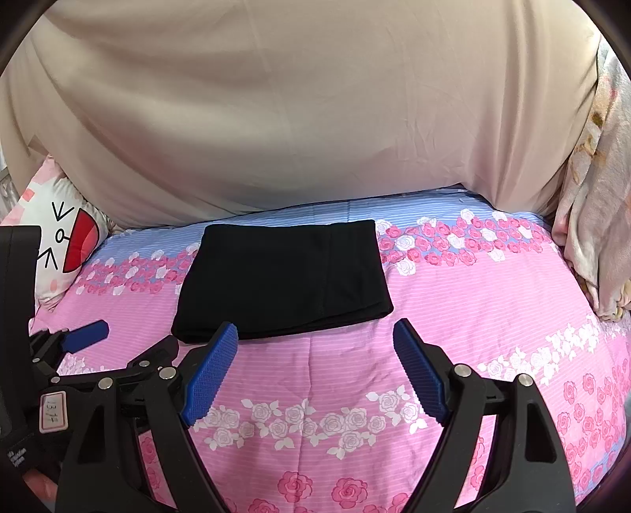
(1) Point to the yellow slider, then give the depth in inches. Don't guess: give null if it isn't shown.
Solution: null
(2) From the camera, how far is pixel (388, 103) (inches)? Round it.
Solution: 11 inches.
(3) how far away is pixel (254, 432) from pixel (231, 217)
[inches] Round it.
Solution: 17 inches.
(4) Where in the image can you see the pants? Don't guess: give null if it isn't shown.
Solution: (284, 276)
